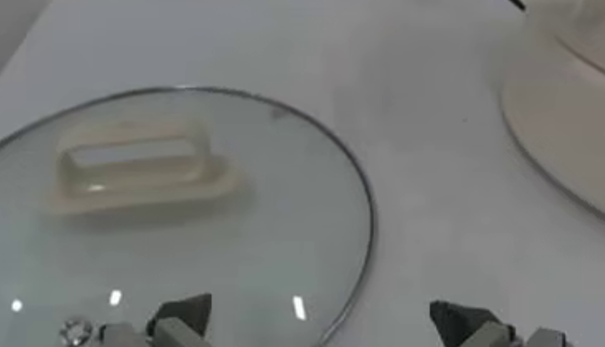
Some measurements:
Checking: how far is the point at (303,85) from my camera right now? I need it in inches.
18.1
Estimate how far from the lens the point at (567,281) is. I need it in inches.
12.1
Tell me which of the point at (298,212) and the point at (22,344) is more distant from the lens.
point at (298,212)
